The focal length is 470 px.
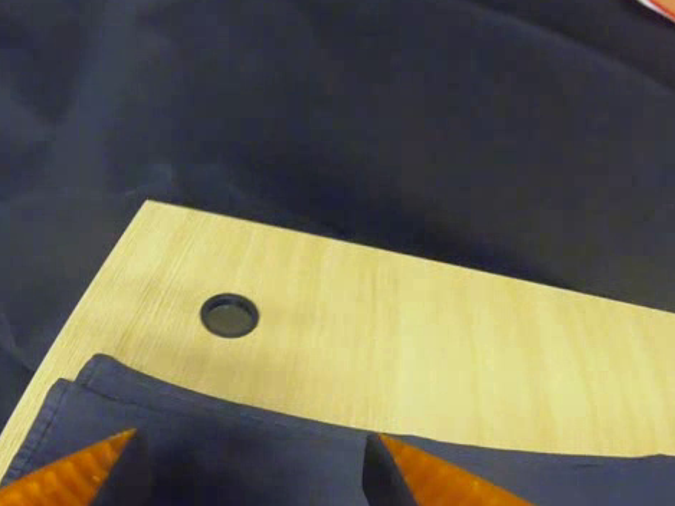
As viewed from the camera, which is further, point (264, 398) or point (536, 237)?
point (536, 237)

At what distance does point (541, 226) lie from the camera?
1.586 ft

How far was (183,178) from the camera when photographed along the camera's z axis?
49.3cm

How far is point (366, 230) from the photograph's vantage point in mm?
519

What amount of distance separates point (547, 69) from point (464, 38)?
0.268 feet

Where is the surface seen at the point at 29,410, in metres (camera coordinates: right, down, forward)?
(-0.215, 0.130, 0.257)

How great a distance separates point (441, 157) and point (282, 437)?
320 mm

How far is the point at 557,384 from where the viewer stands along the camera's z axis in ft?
1.43

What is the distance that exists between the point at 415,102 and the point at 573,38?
16.6cm

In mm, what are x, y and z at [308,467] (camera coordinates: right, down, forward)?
(-15, 175, 298)

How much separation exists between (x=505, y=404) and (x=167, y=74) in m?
0.49

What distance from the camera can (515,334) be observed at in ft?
1.58

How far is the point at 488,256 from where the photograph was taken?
1.733ft

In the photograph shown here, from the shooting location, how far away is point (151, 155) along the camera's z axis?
0.47m

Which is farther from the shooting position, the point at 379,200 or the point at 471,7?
the point at 379,200

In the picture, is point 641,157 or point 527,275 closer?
point 641,157

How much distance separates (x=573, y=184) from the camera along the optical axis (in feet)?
1.43

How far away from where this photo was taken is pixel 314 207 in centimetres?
50.4

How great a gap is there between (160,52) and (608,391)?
0.62 metres

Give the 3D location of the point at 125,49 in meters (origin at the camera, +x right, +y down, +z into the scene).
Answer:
(-0.197, -0.228, 0.373)

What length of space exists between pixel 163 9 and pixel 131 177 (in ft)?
0.77
